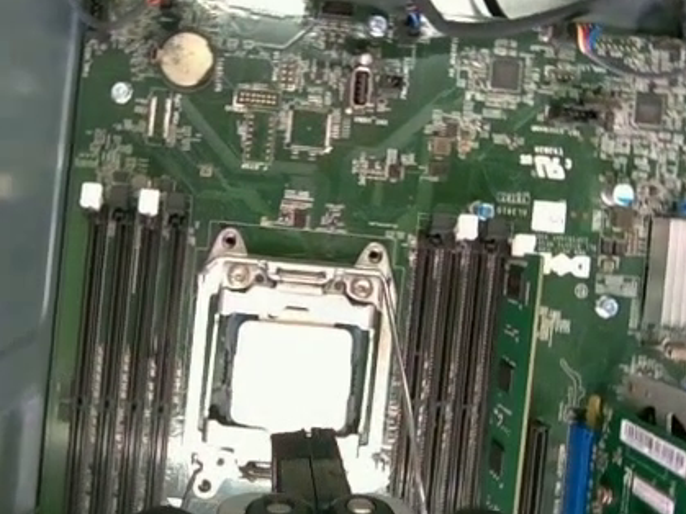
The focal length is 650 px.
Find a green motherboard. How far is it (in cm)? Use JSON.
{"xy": [498, 175], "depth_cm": 25.0}
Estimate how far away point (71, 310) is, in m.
0.245
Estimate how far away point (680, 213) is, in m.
0.248
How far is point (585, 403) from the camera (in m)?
0.251
